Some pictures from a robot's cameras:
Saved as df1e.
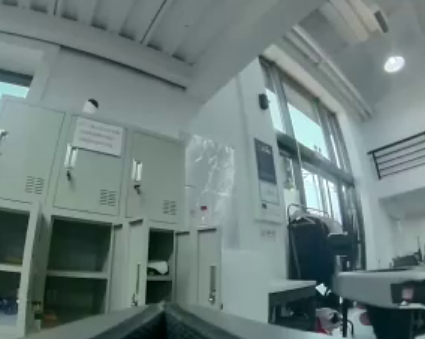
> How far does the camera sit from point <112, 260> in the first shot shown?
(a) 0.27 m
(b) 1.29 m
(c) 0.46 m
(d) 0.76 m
(d)
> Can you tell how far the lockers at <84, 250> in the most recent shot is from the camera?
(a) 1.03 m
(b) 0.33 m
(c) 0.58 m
(a)
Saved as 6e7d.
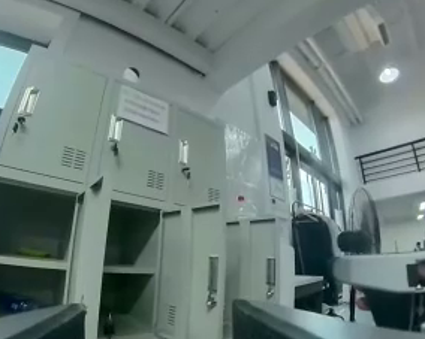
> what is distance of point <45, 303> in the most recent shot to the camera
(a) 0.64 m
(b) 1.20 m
(a)
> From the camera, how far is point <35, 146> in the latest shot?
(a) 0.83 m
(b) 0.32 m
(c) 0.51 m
(c)
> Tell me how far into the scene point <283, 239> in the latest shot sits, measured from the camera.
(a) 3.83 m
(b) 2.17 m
(b)
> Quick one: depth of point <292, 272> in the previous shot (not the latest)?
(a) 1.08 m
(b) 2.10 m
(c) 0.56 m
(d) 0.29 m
(b)
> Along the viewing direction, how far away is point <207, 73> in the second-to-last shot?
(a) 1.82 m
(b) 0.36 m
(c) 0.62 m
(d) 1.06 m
(a)
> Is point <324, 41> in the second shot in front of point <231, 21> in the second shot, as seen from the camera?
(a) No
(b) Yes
(a)
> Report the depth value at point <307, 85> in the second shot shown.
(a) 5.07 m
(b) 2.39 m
(a)
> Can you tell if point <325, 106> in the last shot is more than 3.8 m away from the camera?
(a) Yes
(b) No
(a)
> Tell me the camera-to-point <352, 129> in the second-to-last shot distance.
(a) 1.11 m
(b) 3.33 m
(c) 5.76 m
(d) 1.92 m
(c)
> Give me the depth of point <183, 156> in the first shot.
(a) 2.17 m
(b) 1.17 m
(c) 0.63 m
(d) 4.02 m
(b)
